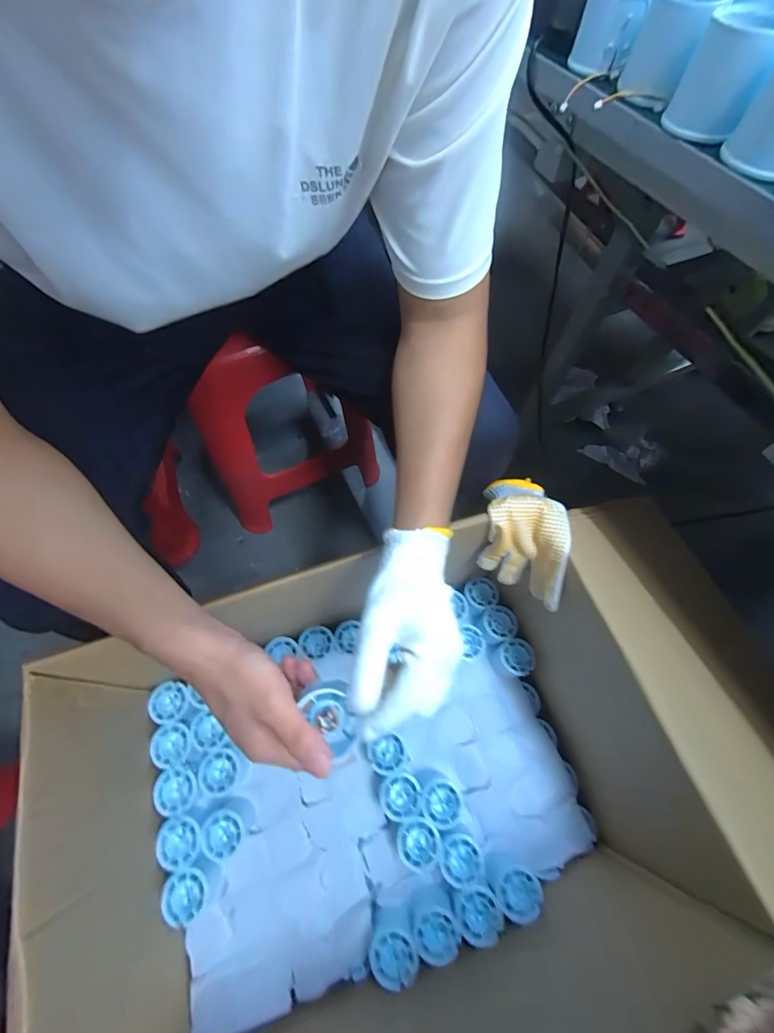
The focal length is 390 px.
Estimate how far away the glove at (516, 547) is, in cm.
49.9
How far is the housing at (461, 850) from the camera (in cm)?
53.4
